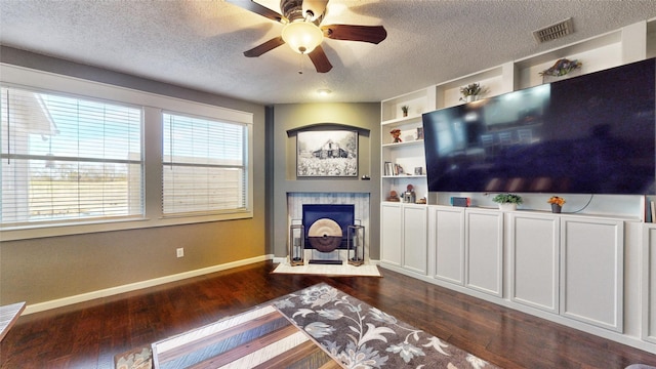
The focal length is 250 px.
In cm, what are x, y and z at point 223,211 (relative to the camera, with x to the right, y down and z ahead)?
(-160, 42, 378)

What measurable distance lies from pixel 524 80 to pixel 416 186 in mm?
1746

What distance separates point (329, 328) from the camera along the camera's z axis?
2.08 meters

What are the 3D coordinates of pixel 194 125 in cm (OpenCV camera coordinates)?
(-193, -85, 353)

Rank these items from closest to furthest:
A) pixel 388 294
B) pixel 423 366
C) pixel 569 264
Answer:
1. pixel 423 366
2. pixel 569 264
3. pixel 388 294

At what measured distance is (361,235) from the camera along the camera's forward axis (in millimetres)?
4078

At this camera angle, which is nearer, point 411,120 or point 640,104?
point 640,104

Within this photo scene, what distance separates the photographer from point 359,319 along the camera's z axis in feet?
7.38

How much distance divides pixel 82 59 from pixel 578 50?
5042 mm

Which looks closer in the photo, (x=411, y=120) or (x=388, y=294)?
(x=388, y=294)

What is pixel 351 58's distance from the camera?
2.54 m

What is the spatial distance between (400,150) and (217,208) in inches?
118

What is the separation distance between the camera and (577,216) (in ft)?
7.25

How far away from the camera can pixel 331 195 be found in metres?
4.18

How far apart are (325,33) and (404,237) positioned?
2835mm

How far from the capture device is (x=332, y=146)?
407 cm

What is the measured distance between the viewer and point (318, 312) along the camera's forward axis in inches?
93.4

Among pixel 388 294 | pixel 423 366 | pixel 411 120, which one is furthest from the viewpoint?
pixel 411 120

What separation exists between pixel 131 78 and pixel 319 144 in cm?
258

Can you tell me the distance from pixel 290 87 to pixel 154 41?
5.01ft

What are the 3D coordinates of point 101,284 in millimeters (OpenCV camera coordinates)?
(-2577, 1139, 2795)

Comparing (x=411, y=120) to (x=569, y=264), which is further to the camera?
(x=411, y=120)

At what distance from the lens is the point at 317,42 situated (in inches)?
63.1
